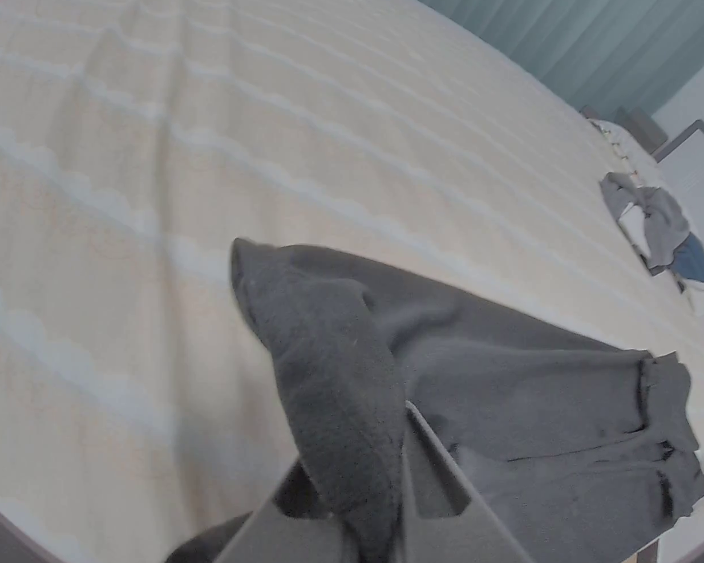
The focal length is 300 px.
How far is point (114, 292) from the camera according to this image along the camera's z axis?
11.5 cm

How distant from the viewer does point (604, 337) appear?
0.823ft

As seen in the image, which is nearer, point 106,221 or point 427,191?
point 106,221

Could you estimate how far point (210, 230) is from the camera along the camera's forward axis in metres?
0.147

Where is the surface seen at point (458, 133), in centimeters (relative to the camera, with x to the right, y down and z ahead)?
(12.4, -17.1, 30.6)

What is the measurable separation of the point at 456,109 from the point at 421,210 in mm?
230

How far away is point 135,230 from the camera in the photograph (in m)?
0.130

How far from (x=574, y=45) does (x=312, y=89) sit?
1.627 m

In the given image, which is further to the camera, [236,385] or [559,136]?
[559,136]

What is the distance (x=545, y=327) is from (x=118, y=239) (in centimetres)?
27.0

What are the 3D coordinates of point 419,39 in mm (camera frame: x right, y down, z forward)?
(130, -478, 464)

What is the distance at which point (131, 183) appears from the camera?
0.137 meters

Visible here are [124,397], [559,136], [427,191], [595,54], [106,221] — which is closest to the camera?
[124,397]

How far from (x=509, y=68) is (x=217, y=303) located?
1.053 meters

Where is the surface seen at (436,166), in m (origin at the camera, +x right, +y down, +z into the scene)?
(0.078, -0.106, 0.255)

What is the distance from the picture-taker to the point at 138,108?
0.157 metres

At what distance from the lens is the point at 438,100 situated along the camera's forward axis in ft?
1.091

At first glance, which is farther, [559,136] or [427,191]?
[559,136]

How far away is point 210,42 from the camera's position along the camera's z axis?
21.5cm

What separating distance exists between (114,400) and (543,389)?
238 mm

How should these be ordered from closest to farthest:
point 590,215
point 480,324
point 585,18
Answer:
point 480,324 → point 590,215 → point 585,18

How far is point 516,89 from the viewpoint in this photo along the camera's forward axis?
1.948ft

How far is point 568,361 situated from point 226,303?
0.755ft
